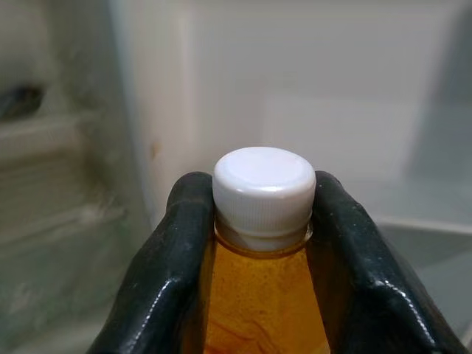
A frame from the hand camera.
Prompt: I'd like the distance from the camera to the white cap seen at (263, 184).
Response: Estimated at 0.074 m.

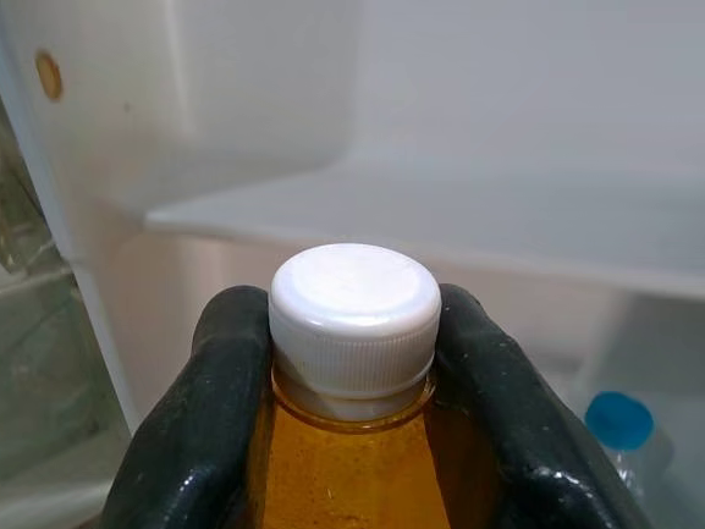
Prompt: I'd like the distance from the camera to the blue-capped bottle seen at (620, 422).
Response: Estimated at 0.230 m.

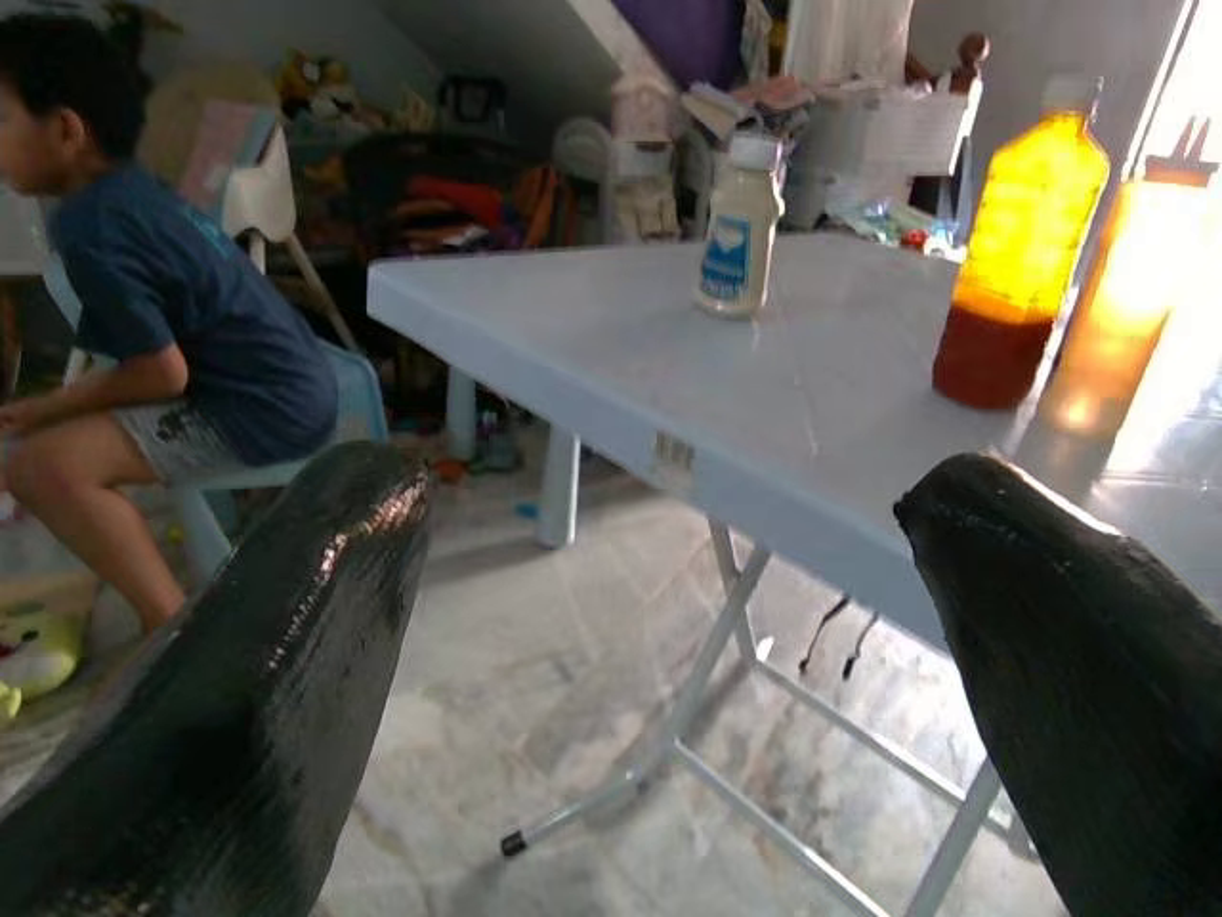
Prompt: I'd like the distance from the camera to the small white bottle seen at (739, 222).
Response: Estimated at 0.614 m.

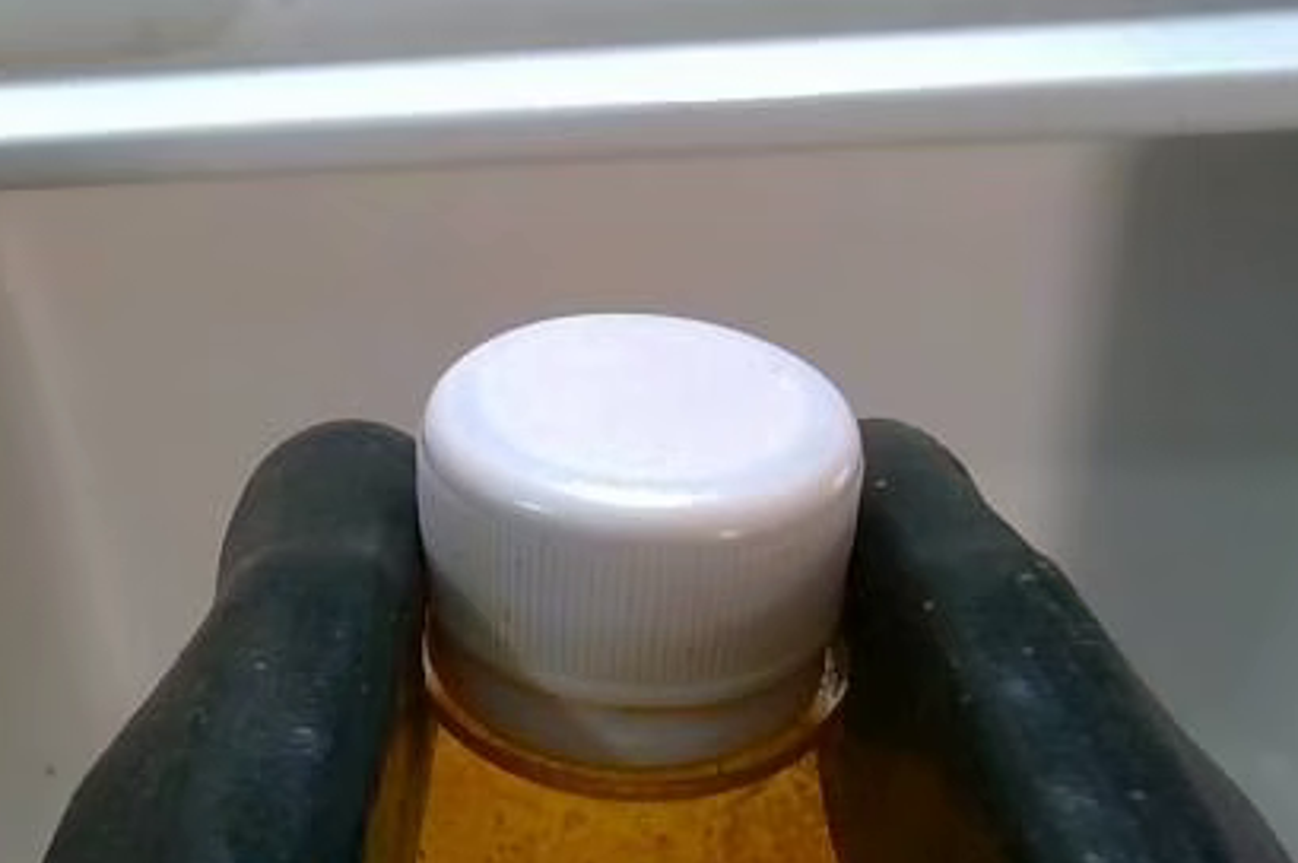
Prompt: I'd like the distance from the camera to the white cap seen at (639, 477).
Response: Estimated at 0.074 m.

